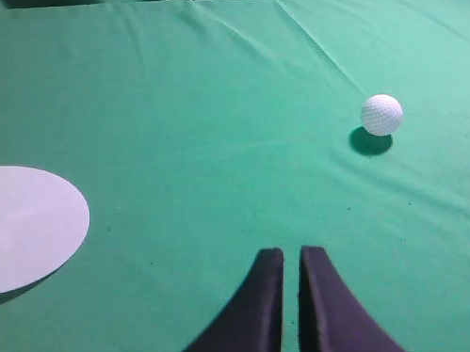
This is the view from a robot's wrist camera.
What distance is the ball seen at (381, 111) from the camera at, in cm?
42.9
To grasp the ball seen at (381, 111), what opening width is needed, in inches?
1.5
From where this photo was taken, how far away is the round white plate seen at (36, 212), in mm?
333
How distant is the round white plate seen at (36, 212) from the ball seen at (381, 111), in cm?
29.5
